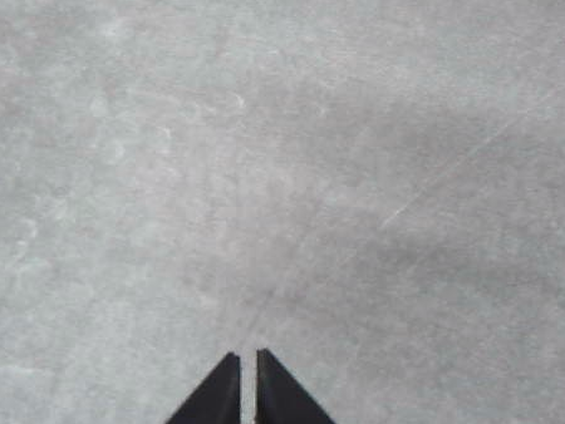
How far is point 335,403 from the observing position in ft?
0.859

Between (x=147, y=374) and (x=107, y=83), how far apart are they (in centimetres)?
16.7

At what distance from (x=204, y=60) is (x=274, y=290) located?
0.140m

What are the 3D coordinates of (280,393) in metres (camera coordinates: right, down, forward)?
(0.000, 0.033, 0.102)

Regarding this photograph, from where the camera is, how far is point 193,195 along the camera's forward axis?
300 millimetres

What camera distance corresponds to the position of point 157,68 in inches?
12.89

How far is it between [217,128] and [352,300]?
118 millimetres

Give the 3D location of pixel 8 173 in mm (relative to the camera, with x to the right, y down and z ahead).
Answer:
(-153, -21, 311)

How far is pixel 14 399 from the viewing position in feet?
0.883

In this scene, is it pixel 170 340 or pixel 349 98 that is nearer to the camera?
pixel 170 340

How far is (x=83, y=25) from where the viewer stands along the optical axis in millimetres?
340

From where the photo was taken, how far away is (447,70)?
1.035 feet

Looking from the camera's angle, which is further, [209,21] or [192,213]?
[209,21]

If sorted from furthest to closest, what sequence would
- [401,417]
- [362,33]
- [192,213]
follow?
[362,33] > [192,213] > [401,417]

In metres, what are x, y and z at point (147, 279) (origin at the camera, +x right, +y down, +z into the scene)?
(-0.069, 0.034, 0.286)

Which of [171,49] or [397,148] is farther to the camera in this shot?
[171,49]

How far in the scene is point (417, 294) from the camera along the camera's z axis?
0.907ft

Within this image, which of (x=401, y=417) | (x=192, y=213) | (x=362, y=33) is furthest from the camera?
(x=362, y=33)

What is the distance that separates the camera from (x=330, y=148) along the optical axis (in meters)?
0.305

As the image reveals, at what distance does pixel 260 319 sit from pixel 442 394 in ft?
0.295

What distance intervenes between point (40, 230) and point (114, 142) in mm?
63

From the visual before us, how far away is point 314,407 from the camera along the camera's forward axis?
0.320 feet

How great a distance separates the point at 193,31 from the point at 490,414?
0.255 metres
